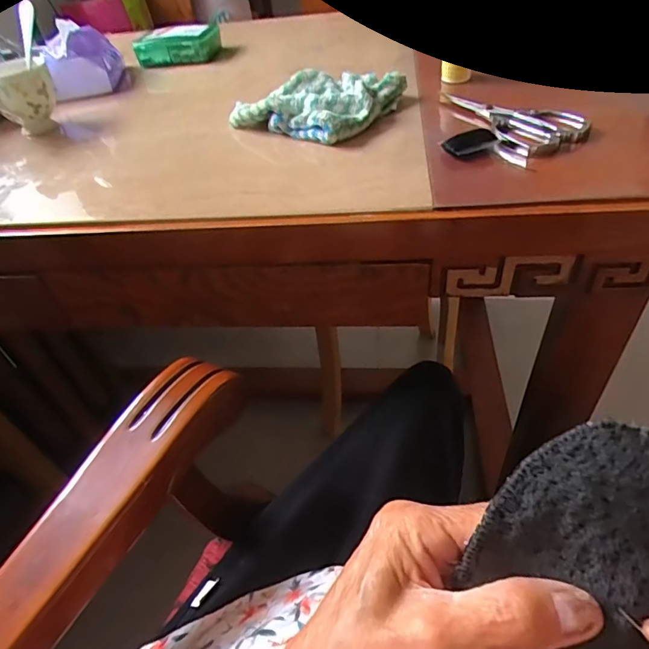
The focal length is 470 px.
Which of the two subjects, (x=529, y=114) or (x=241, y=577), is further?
(x=529, y=114)

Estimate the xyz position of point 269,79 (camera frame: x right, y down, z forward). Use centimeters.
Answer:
(-8.9, -39.4, 76.0)

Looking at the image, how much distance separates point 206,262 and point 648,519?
15.13 inches

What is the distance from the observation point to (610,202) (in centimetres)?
38.2

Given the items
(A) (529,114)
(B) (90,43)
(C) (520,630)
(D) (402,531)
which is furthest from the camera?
(B) (90,43)

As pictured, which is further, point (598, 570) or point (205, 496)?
point (205, 496)

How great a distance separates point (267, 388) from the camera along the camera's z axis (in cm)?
96.1

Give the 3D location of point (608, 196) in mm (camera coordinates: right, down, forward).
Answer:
(231, -104, 383)

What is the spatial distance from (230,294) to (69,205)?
351 millimetres

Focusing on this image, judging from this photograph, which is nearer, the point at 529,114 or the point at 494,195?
the point at 494,195

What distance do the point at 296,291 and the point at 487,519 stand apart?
1.067 feet

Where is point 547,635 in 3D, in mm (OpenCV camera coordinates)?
(75, 104, 158)

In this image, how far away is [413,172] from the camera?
1.490ft

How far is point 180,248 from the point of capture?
0.44 m

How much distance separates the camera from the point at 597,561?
0.529ft

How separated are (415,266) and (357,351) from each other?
2.886 feet

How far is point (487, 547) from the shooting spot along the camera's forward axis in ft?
0.57

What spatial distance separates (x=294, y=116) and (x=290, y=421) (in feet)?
2.16

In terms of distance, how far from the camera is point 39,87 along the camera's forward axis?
593mm

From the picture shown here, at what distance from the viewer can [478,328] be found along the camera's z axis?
1.21 meters

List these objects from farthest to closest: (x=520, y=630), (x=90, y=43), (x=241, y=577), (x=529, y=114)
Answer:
(x=90, y=43) → (x=529, y=114) → (x=241, y=577) → (x=520, y=630)

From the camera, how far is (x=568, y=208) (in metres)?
0.39

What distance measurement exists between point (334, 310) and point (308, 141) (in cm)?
19.6
